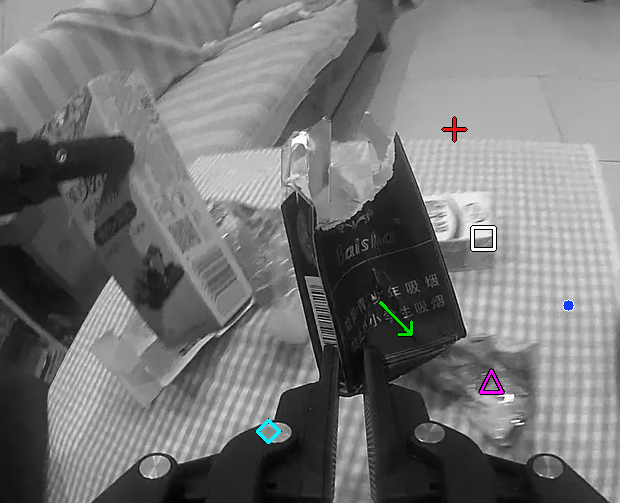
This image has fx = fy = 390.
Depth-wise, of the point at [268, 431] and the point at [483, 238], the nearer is the point at [268, 431].
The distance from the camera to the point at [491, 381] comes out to 20.1 cm.
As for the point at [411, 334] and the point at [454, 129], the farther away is the point at [454, 129].
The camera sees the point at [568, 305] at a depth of 22.8 cm.
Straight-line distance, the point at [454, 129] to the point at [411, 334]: 118.5 cm.
